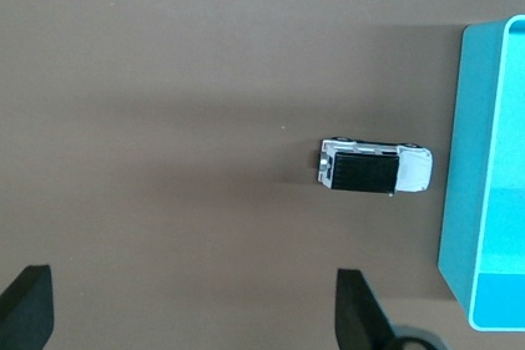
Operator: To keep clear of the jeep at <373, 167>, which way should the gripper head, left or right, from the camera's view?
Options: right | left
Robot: left
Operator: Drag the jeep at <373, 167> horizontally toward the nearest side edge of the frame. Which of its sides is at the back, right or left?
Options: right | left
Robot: left
